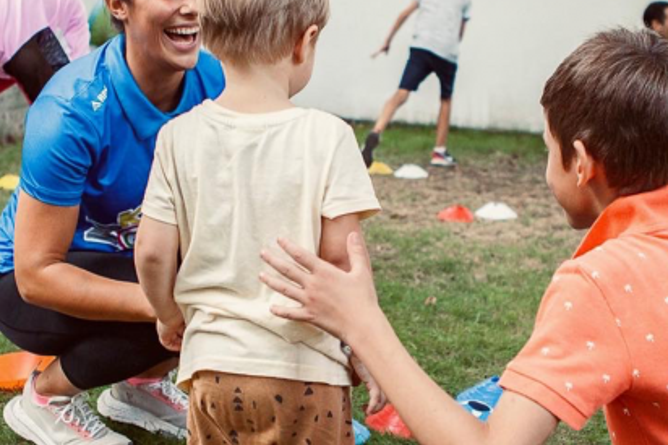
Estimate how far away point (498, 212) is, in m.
5.93
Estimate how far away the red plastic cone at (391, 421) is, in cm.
297.1
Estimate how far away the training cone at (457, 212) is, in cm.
587.1
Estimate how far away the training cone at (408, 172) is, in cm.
735.5
